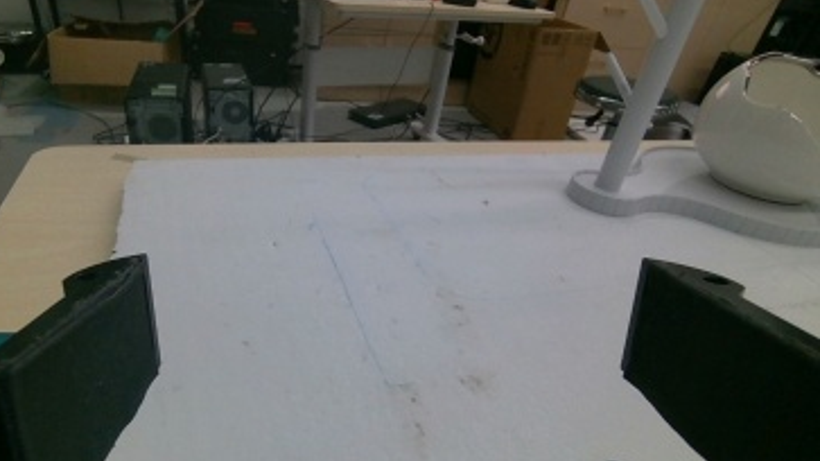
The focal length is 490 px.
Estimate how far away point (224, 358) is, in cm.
23.6
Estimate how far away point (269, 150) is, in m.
0.476
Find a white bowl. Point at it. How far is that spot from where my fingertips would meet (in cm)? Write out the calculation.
Where the fingertips would meet: at (383, 281), depth ≈ 11.4 cm
White bowl: at (757, 118), depth ≈ 38.6 cm
Ahead = object depth - fingertip depth = 38.6 - 11.4 = 27.2 cm
Right of the fingertips ≈ 32.0 cm
Down from the fingertips ≈ -11.0 cm
Total distance = √(ahead² + right² + down²) = √(27.2² + 32.0² + (-11.0)²) = 43.4 cm
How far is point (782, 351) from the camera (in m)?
0.062
